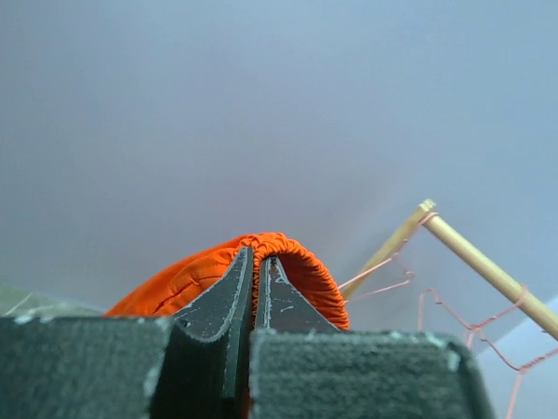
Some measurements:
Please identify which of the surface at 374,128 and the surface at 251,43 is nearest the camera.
surface at 251,43
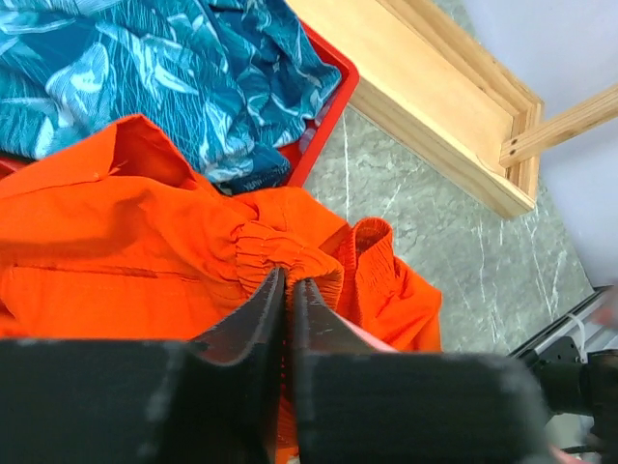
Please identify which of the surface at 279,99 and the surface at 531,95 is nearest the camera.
surface at 279,99
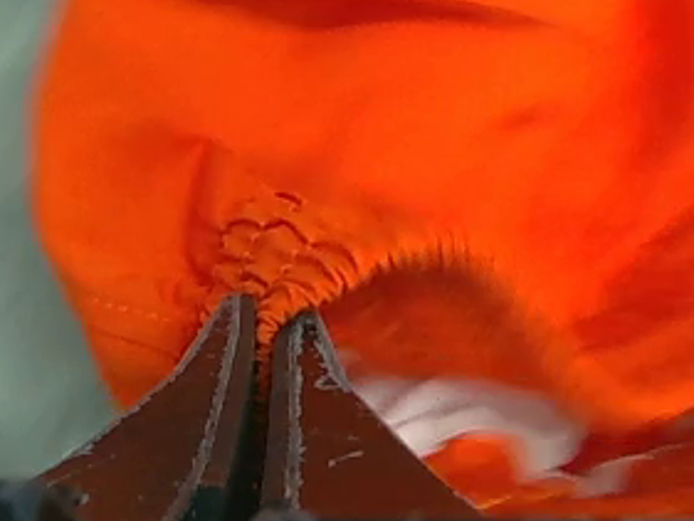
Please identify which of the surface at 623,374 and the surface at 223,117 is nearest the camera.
surface at 223,117
